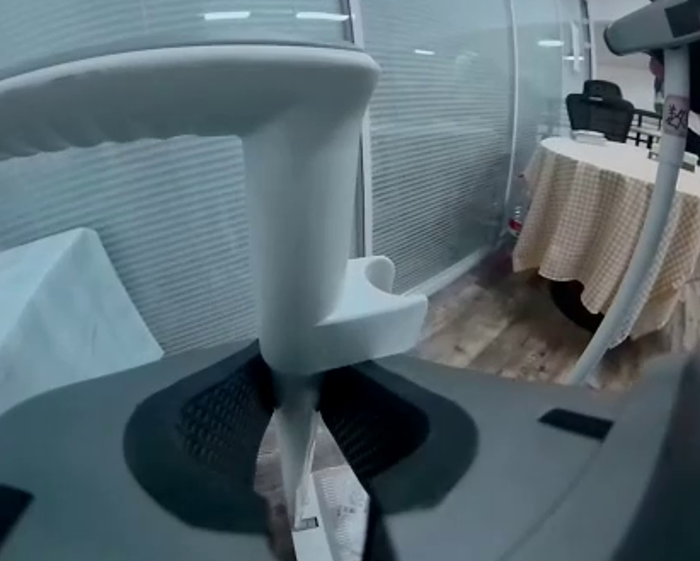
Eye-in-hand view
- Quick sanity check: point (520, 341) more than 300 centimeters out from the camera? Reply YES or NO.
- NO
- Which is the closer of the two, point (126, 154) or point (469, 207)?
- point (126, 154)
- Of the two, point (513, 186) and point (147, 260), which is closest to the camera?
- point (147, 260)
- What depth does the camera see point (171, 173) at (centimetres)?
- 46.0 centimeters
